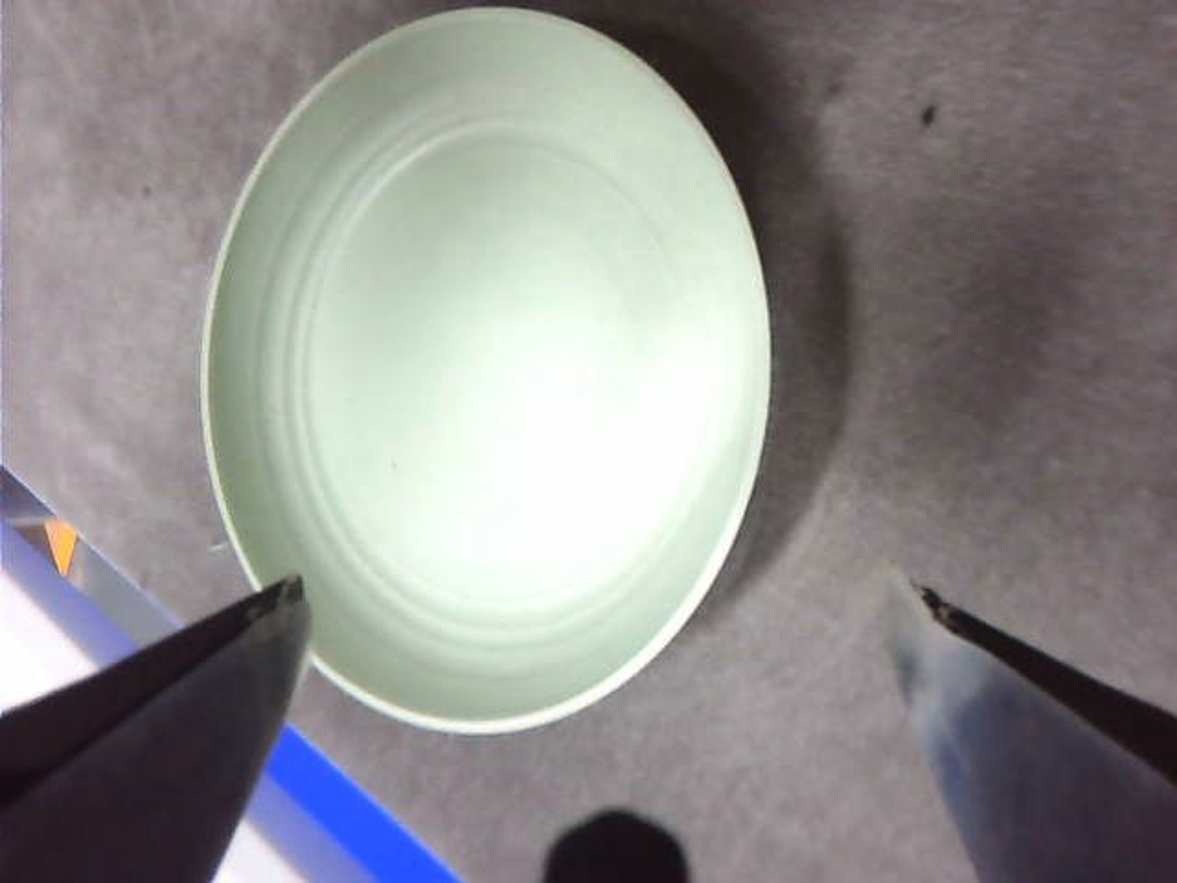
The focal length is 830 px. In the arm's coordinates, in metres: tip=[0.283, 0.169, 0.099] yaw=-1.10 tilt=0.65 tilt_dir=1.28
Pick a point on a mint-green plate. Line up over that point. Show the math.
Mint-green plate: at (488, 330)
Where the gripper would land: (771, 561)
Error right in the image ≈ -0.084 m
Error up in the image ≈ 0.065 m
Image right, in the arm's axes = (cos(yaw), sin(yaw)) = (cos(-1.10), sin(-1.10)) = (0.454, -0.891)
Image up, in the arm's axes = (-sin(yaw), cos(yaw)) = (0.891, 0.454)
Move = error right × image right + error up × image up = -0.084 × (0.454, -0.891) + 0.065 × (0.891, 0.454) = (0.020, 0.104) m
New position = tip + move = (0.283, 0.169) + (0.020, 0.104) = (0.303, 0.273) m
Distance to move = √(0.020² + 0.104²) = 0.106 m
Lined up already (within 0.02 m)? 0.106 ≥ 0.02, so no
